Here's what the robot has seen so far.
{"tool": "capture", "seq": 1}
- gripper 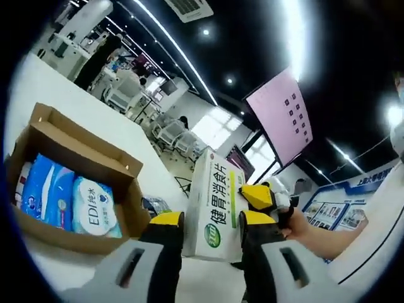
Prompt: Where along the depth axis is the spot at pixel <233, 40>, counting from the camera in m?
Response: Roughly 1.97 metres from the viewpoint.

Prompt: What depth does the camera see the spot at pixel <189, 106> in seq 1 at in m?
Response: The camera is 5.70 metres from the spot at pixel <189, 106> in seq 1.

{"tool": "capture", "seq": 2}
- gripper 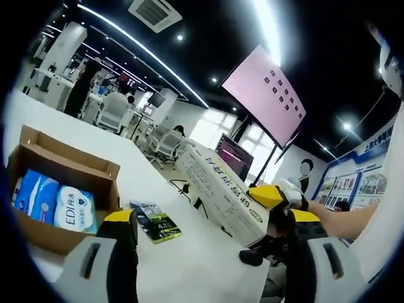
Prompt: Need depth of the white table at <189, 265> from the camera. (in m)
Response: The white table at <189, 265> sits about 0.23 metres away.

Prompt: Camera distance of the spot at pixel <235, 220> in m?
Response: 0.11 metres, roughly.

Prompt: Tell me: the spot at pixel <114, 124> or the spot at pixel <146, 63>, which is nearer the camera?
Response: That would be the spot at pixel <114, 124>.

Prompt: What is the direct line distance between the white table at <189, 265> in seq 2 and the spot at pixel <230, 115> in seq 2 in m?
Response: Straight line: 5.44 metres.

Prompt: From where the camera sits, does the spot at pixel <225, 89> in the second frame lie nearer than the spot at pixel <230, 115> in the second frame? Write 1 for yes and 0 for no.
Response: 1

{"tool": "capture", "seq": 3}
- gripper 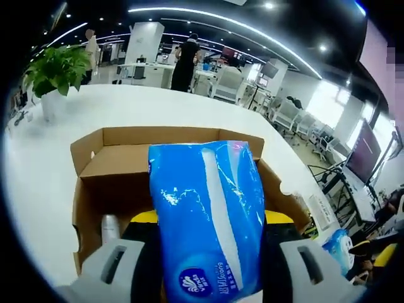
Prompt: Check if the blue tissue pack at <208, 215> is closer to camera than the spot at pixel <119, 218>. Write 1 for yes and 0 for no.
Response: 1

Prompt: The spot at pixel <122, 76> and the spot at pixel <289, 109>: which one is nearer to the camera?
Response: the spot at pixel <289, 109>

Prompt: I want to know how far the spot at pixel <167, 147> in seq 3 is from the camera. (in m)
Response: 0.10 metres from the camera.

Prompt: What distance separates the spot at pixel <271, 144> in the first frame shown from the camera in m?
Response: It's roughly 0.74 metres from the lens.

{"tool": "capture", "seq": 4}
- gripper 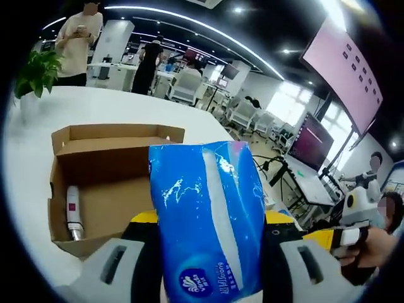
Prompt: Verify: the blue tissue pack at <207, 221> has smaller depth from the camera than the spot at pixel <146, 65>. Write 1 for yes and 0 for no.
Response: 1

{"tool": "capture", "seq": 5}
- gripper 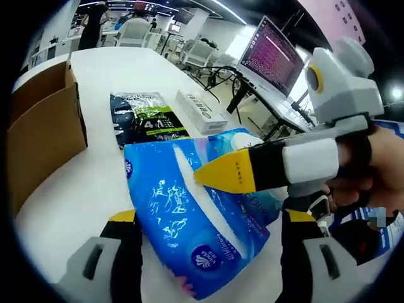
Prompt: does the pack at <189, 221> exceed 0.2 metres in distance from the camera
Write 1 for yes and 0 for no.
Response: 0

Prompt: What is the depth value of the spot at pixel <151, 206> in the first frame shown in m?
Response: The camera is 0.35 metres from the spot at pixel <151, 206> in the first frame shown.

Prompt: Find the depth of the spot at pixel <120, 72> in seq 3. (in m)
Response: I'd estimate 3.30 metres.

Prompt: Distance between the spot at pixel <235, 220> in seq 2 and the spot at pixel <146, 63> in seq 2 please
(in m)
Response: That's roughly 5.79 metres.

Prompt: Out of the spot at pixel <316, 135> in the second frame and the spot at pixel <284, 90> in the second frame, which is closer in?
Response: It looks like the spot at pixel <284, 90> in the second frame is nearer.

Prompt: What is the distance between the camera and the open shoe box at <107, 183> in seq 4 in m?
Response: Looks like 0.22 metres.

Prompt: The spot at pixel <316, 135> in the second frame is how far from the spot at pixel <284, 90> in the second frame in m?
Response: About 3.60 metres.

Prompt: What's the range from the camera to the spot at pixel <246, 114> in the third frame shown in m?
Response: Maybe 0.79 metres.

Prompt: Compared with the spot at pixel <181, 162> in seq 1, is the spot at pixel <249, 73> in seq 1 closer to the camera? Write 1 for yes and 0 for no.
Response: 1

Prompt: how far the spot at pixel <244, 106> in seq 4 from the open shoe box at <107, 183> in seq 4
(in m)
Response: The distance is about 2.86 metres.

